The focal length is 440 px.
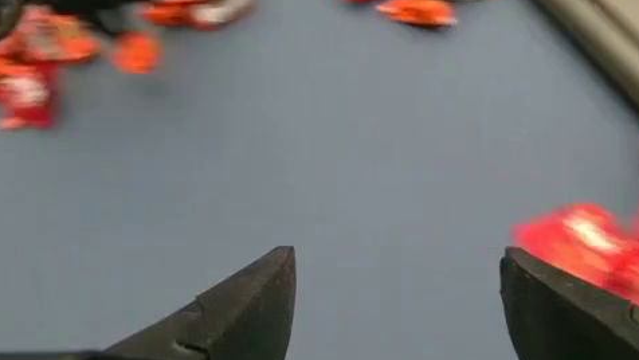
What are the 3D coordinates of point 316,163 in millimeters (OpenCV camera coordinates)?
(-2, -14, 374)

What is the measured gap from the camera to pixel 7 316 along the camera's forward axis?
12.80 inches

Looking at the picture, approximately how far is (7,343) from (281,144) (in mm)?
242

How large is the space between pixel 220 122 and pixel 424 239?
21.8 cm

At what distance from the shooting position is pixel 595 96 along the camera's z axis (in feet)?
1.253

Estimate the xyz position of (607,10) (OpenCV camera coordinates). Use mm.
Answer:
(1241, -734, 1759)

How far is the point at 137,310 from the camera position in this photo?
0.315 meters

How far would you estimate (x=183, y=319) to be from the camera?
6.9cm

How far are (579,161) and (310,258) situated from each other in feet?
0.772

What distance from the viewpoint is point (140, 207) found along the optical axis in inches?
14.47

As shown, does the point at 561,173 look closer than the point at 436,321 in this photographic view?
No

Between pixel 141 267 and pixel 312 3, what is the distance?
0.346 m

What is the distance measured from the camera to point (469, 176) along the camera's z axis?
347 mm

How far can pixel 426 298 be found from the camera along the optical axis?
0.293 meters

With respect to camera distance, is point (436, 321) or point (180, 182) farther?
point (180, 182)

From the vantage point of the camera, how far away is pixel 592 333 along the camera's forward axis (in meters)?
0.066

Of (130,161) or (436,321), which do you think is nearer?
(436,321)

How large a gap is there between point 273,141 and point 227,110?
6.2cm

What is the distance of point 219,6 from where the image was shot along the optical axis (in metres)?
0.494

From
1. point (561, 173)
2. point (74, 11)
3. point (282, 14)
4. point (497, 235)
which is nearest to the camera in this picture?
point (497, 235)

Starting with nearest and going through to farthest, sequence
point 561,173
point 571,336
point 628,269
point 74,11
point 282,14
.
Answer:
point 571,336, point 628,269, point 561,173, point 74,11, point 282,14

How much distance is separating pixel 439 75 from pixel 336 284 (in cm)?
23.5

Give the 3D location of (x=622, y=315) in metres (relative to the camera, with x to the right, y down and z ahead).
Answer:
(0.050, 0.022, 0.066)
